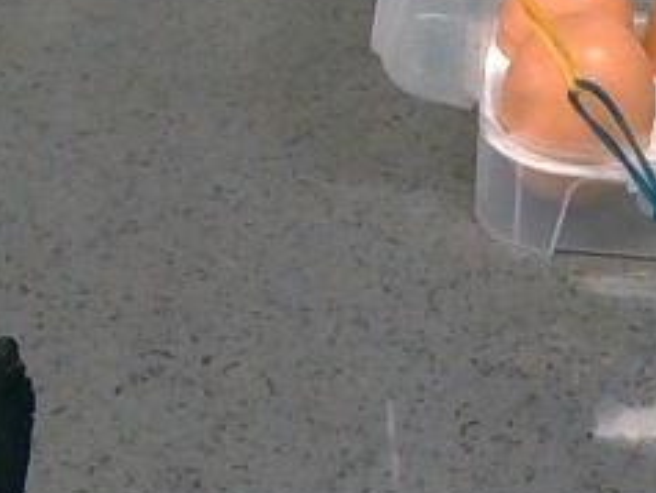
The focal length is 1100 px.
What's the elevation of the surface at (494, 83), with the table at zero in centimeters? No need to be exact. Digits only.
4

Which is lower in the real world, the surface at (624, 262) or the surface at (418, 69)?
surface at (624, 262)

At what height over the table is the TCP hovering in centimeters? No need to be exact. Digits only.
11

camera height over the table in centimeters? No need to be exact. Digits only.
19

